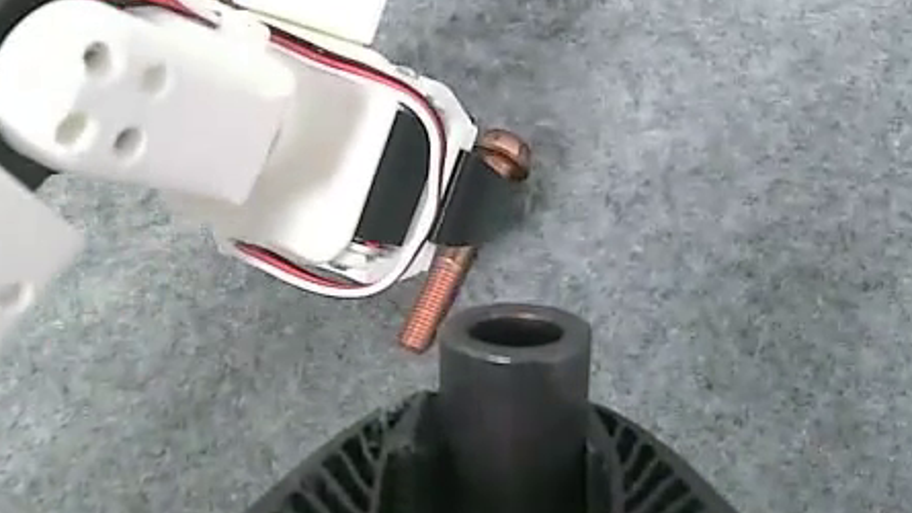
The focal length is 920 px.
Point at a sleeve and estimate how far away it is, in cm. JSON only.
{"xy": [509, 499], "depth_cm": 11.9}
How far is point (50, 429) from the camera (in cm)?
28.6
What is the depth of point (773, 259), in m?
0.288
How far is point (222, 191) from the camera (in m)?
0.183
